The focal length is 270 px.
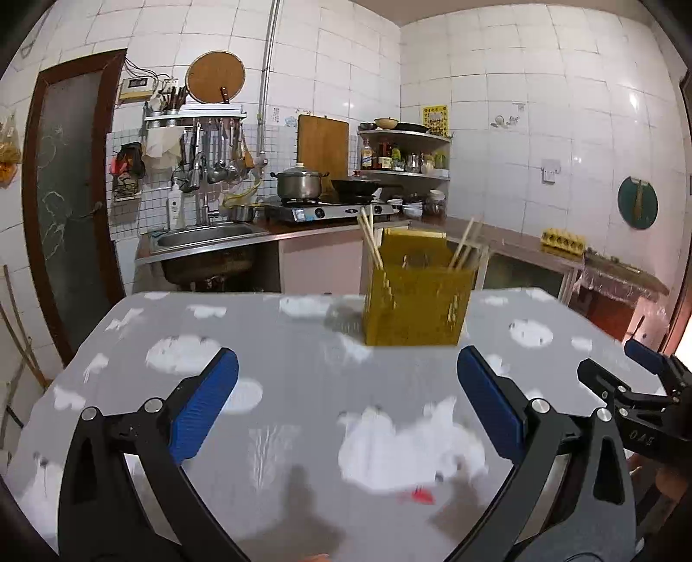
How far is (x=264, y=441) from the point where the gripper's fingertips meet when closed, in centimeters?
17.6

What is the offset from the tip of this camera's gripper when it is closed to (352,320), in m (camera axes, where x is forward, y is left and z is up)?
(0.321, -0.012, -0.042)

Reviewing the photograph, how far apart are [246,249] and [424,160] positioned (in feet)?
4.90

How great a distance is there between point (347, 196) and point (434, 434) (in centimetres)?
150.7

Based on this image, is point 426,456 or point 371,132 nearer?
point 426,456

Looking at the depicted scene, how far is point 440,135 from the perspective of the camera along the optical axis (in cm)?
188.6

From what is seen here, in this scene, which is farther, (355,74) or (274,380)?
(355,74)

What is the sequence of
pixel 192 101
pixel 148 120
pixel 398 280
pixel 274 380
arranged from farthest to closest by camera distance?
pixel 192 101, pixel 148 120, pixel 398 280, pixel 274 380

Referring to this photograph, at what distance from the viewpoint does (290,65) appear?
53.10 inches

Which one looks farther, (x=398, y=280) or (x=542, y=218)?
(x=542, y=218)

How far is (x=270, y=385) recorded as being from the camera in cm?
29.7

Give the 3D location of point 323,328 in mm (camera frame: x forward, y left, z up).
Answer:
(427, 36, -85)

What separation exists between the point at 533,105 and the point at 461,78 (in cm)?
64.0

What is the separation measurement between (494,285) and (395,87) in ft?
6.33

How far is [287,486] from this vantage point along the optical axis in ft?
0.57

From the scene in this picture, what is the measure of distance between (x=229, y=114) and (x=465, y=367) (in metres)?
1.58

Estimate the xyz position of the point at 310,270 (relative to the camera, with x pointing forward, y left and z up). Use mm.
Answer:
(1315, 176, 26)

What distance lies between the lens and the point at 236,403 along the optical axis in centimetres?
26.0

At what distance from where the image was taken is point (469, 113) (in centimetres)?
163.4

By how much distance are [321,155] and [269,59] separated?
79.5cm

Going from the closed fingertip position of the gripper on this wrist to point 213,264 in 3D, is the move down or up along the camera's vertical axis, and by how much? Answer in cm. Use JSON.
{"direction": "up", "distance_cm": 8.2}

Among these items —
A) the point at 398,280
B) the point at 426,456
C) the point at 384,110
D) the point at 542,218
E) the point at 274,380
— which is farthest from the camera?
the point at 384,110

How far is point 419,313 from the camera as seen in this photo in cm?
37.2

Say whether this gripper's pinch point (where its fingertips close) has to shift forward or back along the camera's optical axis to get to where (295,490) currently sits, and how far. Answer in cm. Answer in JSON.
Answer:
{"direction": "forward", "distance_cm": 4.0}

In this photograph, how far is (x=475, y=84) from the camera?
1.50 meters

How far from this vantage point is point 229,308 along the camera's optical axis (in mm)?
460

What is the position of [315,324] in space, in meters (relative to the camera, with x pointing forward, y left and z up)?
(0.435, 0.051, -0.081)
